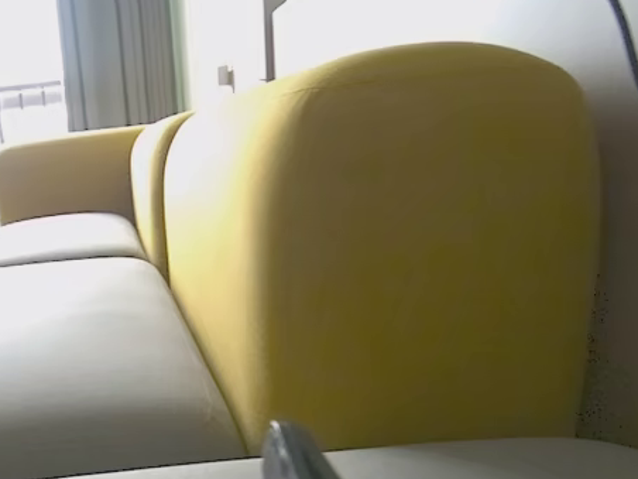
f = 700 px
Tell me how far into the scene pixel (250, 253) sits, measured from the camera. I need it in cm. About 70.8 centimeters
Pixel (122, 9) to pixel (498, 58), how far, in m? About 3.467 meters
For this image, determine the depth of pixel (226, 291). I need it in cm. About 82.3 centimeters
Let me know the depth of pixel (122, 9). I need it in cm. About 379.0 centimeters
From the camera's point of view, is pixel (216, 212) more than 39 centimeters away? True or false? True
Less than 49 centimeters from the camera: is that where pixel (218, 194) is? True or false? False
